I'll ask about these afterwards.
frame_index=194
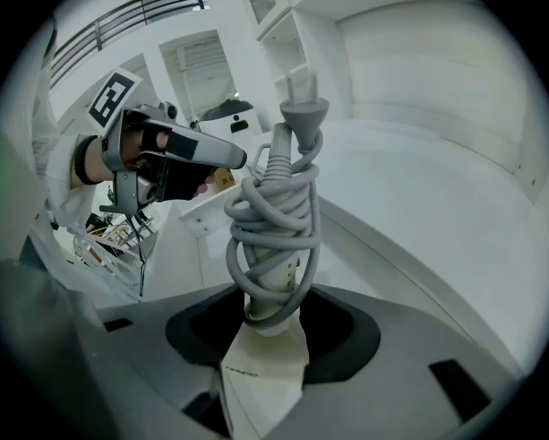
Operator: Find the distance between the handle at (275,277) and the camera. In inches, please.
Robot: 3.1 in.
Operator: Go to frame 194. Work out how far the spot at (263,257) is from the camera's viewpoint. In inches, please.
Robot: 3.1 in.
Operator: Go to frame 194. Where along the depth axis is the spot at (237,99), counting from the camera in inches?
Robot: 35.0 in.
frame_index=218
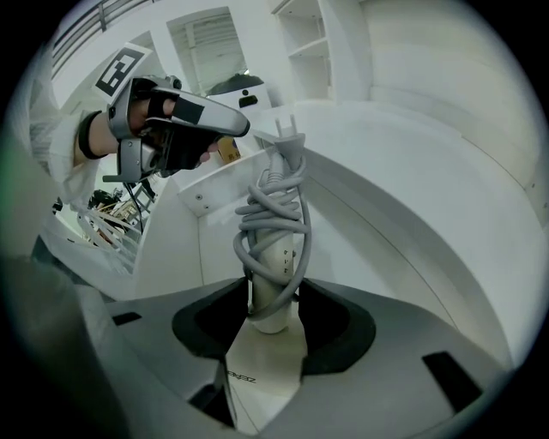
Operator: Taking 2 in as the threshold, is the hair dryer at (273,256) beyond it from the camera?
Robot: Yes.
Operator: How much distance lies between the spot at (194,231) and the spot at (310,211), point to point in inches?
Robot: 9.2 in.
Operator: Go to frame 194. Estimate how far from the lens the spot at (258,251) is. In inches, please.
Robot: 3.1 in.
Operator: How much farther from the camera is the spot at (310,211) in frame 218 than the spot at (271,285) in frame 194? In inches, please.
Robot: 5.9 in.
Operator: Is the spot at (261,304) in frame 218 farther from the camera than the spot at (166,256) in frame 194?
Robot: No.
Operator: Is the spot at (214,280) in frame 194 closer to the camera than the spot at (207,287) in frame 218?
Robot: No.
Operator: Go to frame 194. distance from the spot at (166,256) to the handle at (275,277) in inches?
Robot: 7.3 in.
